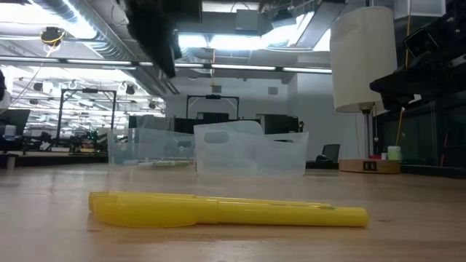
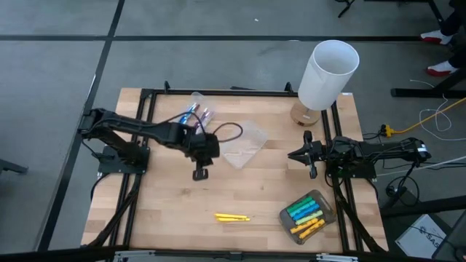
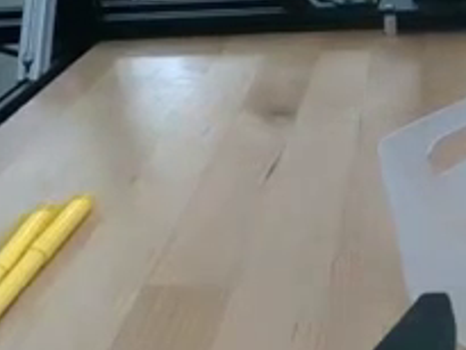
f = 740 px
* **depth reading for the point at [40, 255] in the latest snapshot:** 42 cm
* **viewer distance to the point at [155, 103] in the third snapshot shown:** 65 cm
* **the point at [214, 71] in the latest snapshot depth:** 70 cm
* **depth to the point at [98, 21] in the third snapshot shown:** 84 cm
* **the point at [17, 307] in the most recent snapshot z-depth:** 39 cm
